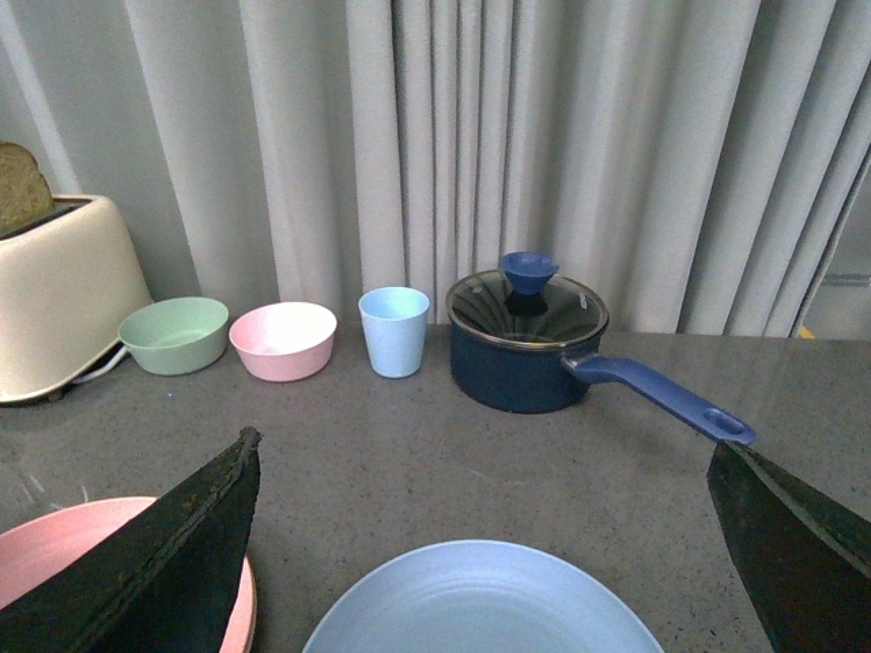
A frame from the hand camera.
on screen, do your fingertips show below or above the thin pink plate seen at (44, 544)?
above
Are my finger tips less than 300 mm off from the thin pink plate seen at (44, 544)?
no
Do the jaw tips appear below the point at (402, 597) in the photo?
no
